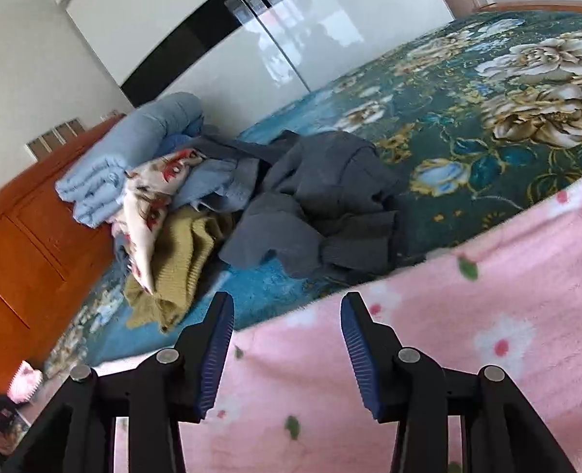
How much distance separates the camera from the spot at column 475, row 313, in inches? 5.3 in or so.
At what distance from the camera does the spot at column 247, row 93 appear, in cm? That's 167.5 cm.
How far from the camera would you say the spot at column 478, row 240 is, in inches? Roughly 6.3 in.
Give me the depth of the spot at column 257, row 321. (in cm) Maybe 31.2 cm.
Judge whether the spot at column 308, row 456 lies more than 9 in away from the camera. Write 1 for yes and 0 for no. 0
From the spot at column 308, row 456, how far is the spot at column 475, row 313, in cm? I'd say 12.1 cm.
